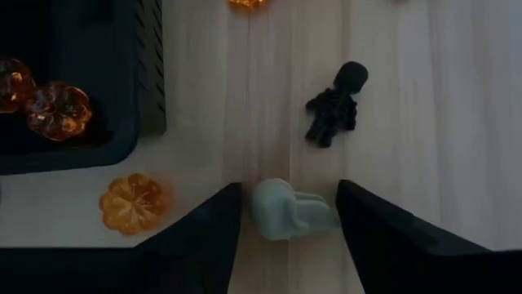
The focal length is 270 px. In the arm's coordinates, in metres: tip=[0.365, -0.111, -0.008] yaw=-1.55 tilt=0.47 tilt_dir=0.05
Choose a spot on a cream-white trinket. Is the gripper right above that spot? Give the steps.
Cream-white trinket: at (287, 210)
Where the gripper would land: (288, 194)
Gap right in the image ≈ -0.001 m
Gap up in the image ≈ -0.004 m
Image right, in the arm's axes = (cos(yaw), sin(yaw)) = (cos(-1.55), sin(-1.55)) = (0.021, -1.000)
Image up, in the arm's axes = (-sin(yaw), cos(yaw)) = (1.000, 0.021)
Move = gap right × image right + gap up × image up = -0.001 × (0.021, -1.000) + (-0.004) × (1.000, 0.021) = (-0.004, 0.001) m
New position = tip + move = (0.365, -0.111) + (-0.004, 0.001) = (0.361, -0.110) m
Length of the move = √((-0.004)² + 0.001²) = 0.004 m
Lined up (within 0.02 m)? 0.004 < 0.02, so yes
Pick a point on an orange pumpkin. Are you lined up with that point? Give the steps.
Orange pumpkin: at (134, 202)
Where the gripper would land: (288, 194)
Gap right in the image ≈ -0.058 m
Gap up in the image ≈ -0.003 m
Image right, in the arm's axes = (cos(yaw), sin(yaw)) = (cos(-1.55), sin(-1.55)) = (0.021, -1.000)
Image up, in the arm's axes = (-sin(yaw), cos(yaw)) = (1.000, 0.021)
Move = gap right × image right + gap up × image up = -0.058 × (0.021, -1.000) + (-0.003) × (1.000, 0.021) = (-0.004, 0.058) m
New position = tip + move = (0.365, -0.111) + (-0.004, 0.058) = (0.361, -0.053) m
Length of the move = √((-0.004)² + 0.058²) = 0.058 m
Lined up (within 0.02 m)? 0.058 ≥ 0.02, so no
